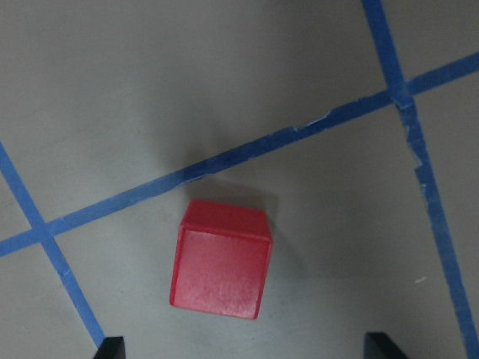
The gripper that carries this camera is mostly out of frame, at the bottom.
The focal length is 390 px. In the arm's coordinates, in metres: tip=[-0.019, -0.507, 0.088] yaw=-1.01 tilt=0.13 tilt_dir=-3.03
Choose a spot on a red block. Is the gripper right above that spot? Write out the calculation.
Red block: at (224, 243)
Spot straight below the gripper: (240, 286)
Offset right in the image ≈ -0.009 m
Offset up in the image ≈ 0.026 m
Image right, in the arm's axes = (cos(yaw), sin(yaw)) = (cos(-1.01), sin(-1.01)) = (0.532, -0.847)
Image up, in the arm's axes = (-sin(yaw), cos(yaw)) = (0.847, 0.532)
Move = offset right × image right + offset up × image up = -0.009 × (0.532, -0.847) + 0.026 × (0.847, 0.532) = (0.017, 0.021) m
Target = tip + move = (-0.019, -0.507) + (0.017, 0.021) = (-0.002, -0.486) m
Length of the move = √(0.017² + 0.021²) = 0.027 m
Lined up (within 0.02 m)? 0.027 ≥ 0.02, so no
